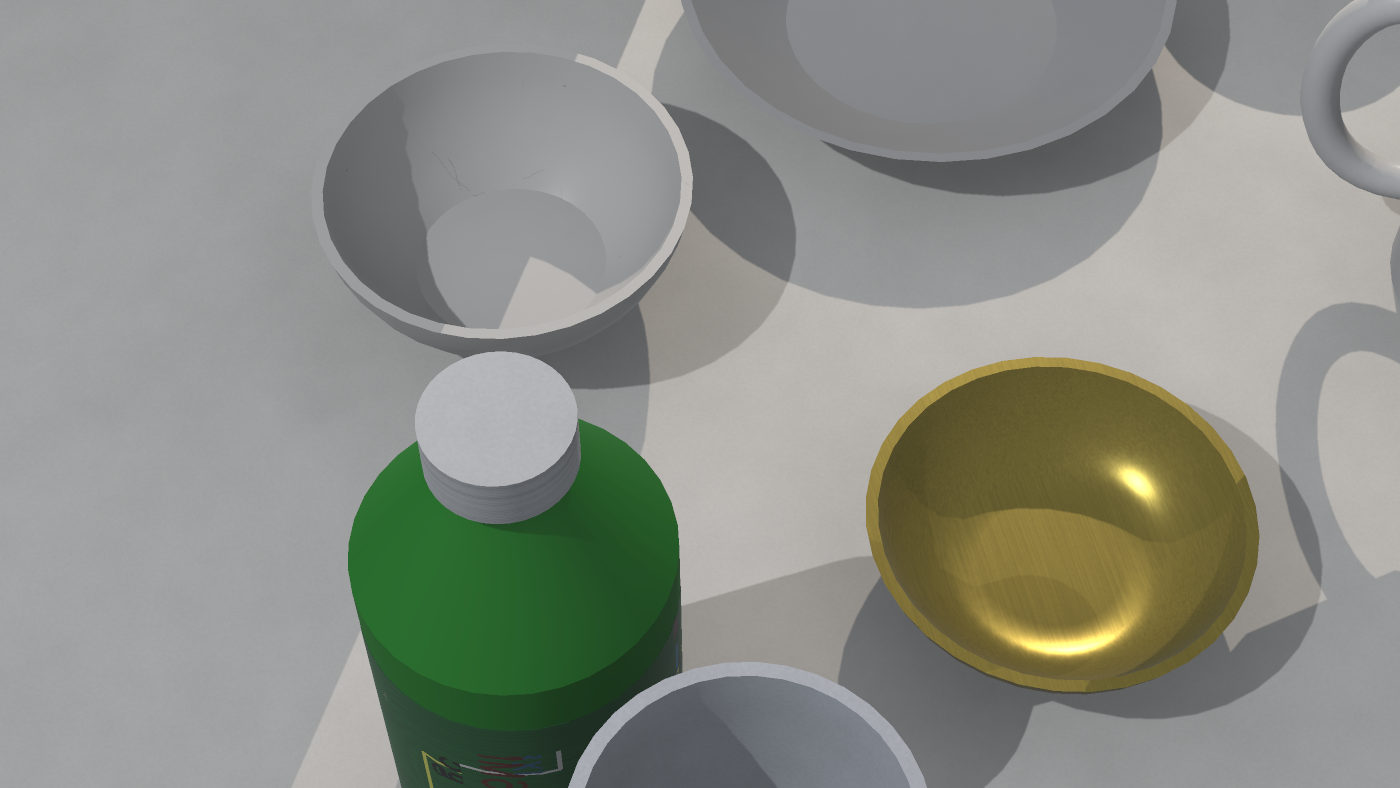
Q1. Please determine whether the spot at pixel (688, 630) is closer to the camera than the bottle at pixel (511, 580). (yes/no)
A1. no

Q2. In the actual world, the bottle at pixel (511, 580) is how far from the bowl at pixel (1062, 525)?
A2. 19.6 centimetres

Q3. Distance of the spot at pixel (688, 630) relative to the spot at pixel (509, 709)?
A3. 12.8 centimetres

Q4. Depth reading at the bowl at pixel (1062, 525)?
A4. 58.8 centimetres

Q5. Distance of the spot at pixel (681, 514) from the lens?
A5. 59.5 centimetres

Q6. From where this photo was taken, how far away is the spot at pixel (509, 709)?
A6. 45.3 centimetres

